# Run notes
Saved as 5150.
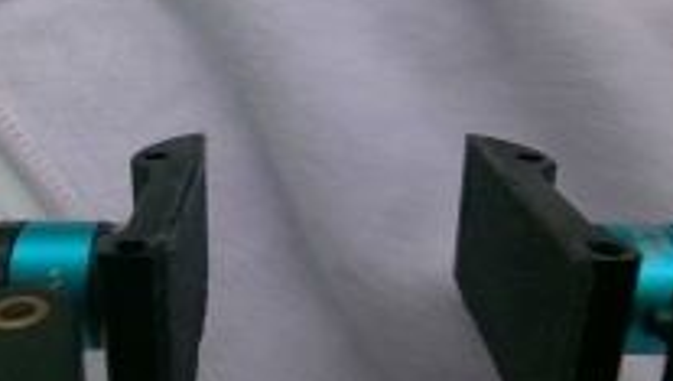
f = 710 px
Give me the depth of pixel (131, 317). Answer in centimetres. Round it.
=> 7
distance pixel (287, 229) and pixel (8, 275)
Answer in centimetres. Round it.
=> 6
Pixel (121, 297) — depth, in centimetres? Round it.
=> 7
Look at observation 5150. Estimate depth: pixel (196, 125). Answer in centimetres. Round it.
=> 15
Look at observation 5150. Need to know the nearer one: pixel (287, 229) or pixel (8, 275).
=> pixel (8, 275)
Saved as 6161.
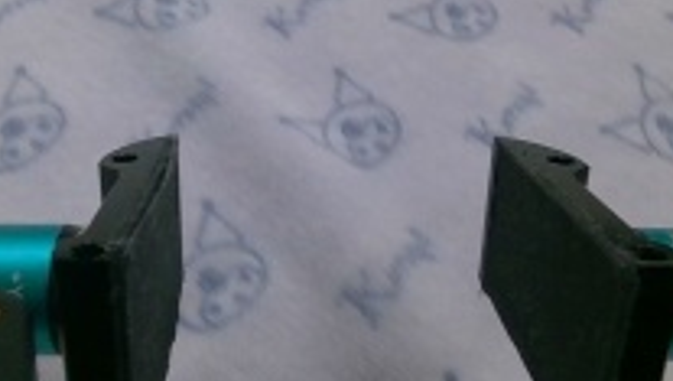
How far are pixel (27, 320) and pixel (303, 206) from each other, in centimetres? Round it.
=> 10
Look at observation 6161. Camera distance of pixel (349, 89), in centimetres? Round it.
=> 19
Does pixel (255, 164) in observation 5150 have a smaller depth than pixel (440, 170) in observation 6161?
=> yes
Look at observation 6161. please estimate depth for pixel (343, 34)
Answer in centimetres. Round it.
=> 20
